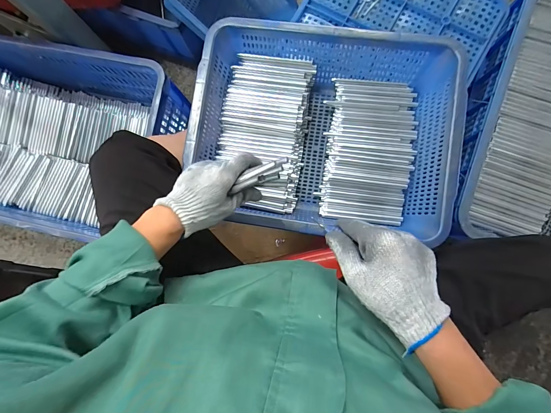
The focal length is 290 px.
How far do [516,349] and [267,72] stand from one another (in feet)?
3.15

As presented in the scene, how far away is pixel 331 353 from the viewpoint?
0.26 meters

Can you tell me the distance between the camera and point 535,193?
56.1 centimetres

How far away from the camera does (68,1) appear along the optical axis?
67.1 cm

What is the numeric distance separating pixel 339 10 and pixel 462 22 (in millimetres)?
258

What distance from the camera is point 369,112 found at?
0.56 m

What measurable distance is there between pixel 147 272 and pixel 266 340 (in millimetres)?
145

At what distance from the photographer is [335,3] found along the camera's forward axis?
631mm

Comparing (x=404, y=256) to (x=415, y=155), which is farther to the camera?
(x=415, y=155)

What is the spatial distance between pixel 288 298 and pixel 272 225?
15.6 cm

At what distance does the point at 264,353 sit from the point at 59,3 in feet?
2.84

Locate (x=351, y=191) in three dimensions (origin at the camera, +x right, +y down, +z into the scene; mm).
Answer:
(149, -30, 561)

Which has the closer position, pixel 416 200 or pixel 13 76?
pixel 416 200

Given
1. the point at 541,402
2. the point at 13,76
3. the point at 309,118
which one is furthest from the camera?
the point at 13,76

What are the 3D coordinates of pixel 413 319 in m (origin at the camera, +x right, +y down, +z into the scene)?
(0.121, 0.099, 0.249)

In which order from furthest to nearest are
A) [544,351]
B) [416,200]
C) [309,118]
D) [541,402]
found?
[544,351], [309,118], [416,200], [541,402]

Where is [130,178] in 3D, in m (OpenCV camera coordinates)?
(-0.222, -0.042, 0.438)

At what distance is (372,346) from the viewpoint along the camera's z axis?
11.57 inches

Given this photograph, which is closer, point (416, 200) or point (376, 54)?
point (416, 200)

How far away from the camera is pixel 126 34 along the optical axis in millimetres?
864

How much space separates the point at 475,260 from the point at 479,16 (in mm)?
541

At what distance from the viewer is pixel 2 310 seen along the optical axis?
0.24 meters

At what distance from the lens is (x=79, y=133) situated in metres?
0.79
